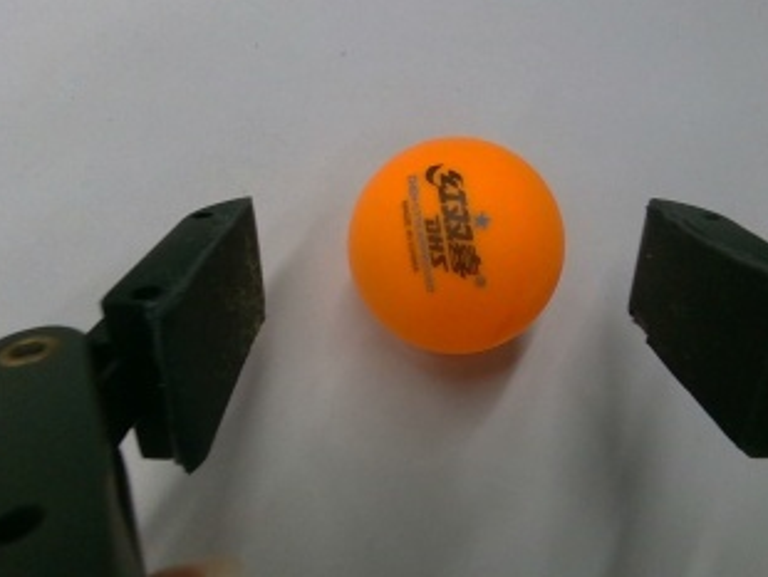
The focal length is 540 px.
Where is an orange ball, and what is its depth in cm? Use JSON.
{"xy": [454, 231], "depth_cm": 8.3}
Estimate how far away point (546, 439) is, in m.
0.11
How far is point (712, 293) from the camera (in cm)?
7.9
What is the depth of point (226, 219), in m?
0.09
